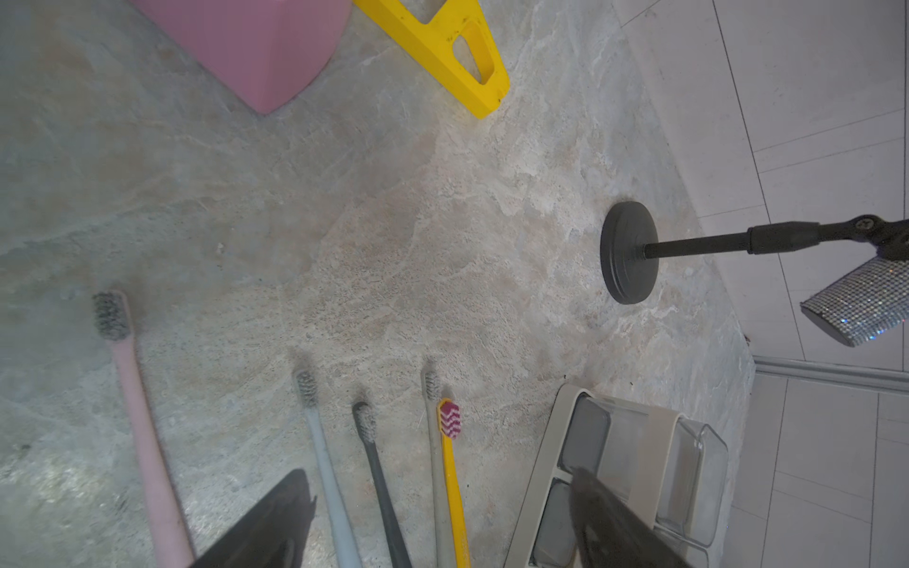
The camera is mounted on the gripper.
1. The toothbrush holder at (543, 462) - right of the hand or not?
Yes.
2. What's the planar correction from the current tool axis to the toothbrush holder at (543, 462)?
In the gripper frame, pointing the fingers straight at the toothbrush holder at (543, 462) calls for a shift of 9.1 cm right and 16.2 cm down.
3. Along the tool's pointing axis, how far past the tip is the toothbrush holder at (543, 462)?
The approach depth from the fingertips to the toothbrush holder at (543, 462) is about 12.8 cm.
